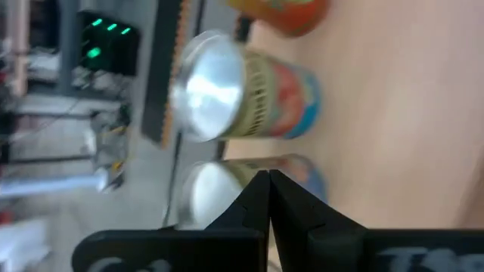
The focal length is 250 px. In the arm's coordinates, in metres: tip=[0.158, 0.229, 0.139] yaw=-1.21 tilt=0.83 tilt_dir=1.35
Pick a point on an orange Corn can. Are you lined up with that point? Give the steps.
Orange Corn can: at (293, 16)
Going straight down, the gripper lands at: (354, 170)
Gap right in the image ≈ -0.026 m
Gap up in the image ≈ 0.118 m
Image right, in the arm's axes = (cos(yaw), sin(yaw)) = (cos(-1.21), sin(-1.21)) = (0.353, -0.936)
Image up, in the arm's axes = (-sin(yaw), cos(yaw)) = (0.936, 0.353)
Move = gap right · image right + gap up · image up = -0.026 · (0.353, -0.936) + 0.118 · (0.936, 0.353) = (0.101, 0.066) m
Target = tip + move = (0.158, 0.229) + (0.101, 0.066) = (0.259, 0.295) m
Distance to move = √(0.101² + 0.066²) = 0.121 m
Lined up (within 0.02 m)? 0.121 ≥ 0.02, so no
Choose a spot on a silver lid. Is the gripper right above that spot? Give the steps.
Silver lid: at (207, 94)
Going straight down, the gripper lands at: (354, 170)
Gap right in the image ≈ -0.052 m
Gap up in the image ≈ 0.051 m
Image right, in the arm's axes = (cos(yaw), sin(yaw)) = (cos(-1.21), sin(-1.21)) = (0.353, -0.936)
Image up, in the arm's axes = (-sin(yaw), cos(yaw)) = (0.936, 0.353)
Move = gap right · image right + gap up · image up = -0.052 · (0.353, -0.936) + 0.051 · (0.936, 0.353) = (0.029, 0.067) m
Target = tip + move = (0.158, 0.229) + (0.029, 0.067) = (0.187, 0.296) m
Distance to move = √(0.029² + 0.067²) = 0.073 m
Lined up (within 0.02 m)? 0.073 ≥ 0.02, so no
